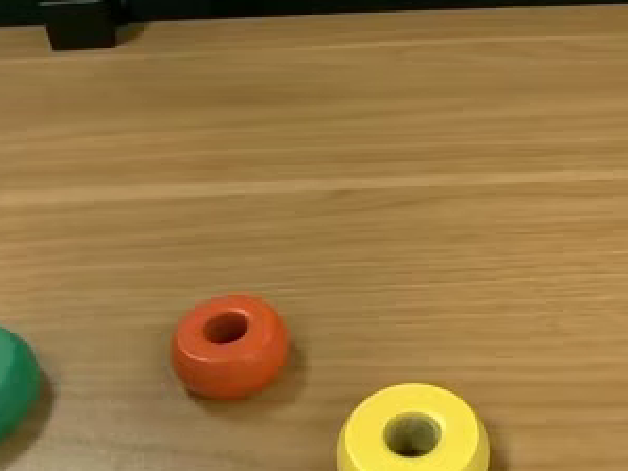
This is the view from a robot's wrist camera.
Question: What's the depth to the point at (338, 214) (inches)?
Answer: 15.6

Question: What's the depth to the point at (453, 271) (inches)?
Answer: 13.9

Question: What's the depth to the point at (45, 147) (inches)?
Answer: 19.0

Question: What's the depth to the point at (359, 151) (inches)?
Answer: 17.4

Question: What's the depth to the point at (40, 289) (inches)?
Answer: 14.7

